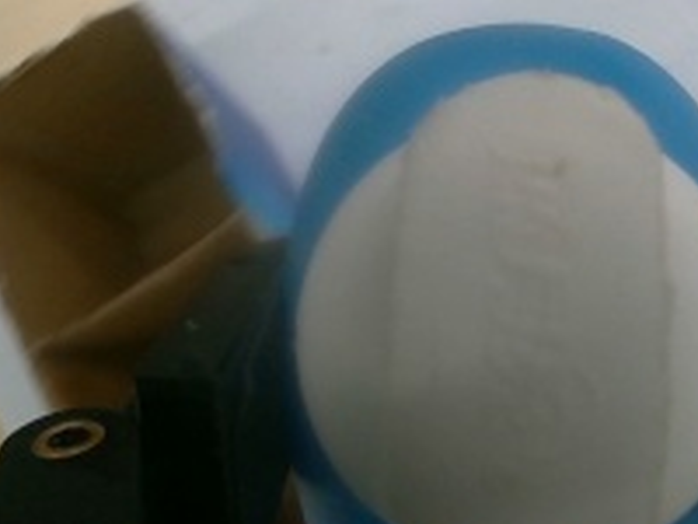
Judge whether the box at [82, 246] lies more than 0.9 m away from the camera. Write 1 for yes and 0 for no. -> 0
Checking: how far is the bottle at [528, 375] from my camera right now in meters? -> 0.066 m
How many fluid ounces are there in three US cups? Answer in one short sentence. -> Three US cups hold 24 US fluid ounces.
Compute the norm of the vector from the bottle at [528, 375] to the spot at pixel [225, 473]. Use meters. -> 0.030 m
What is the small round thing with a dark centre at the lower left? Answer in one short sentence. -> It looks like a brass-coloured metal eyelet set in something black.
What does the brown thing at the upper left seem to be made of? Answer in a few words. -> Brown cardboard.
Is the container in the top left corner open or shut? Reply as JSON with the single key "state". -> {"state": "open"}
